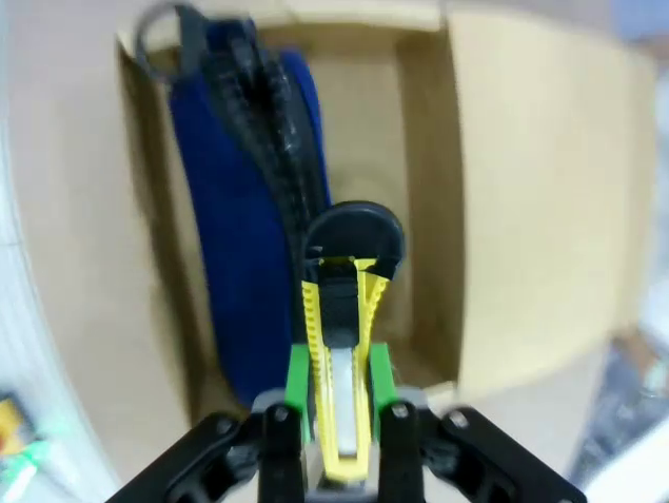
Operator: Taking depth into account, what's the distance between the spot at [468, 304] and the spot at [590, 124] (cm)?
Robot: roughly 16.0 centimeters
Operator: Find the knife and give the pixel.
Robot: [340, 316]
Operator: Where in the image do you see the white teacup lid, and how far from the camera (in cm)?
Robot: I don't see any white teacup lid in this image.
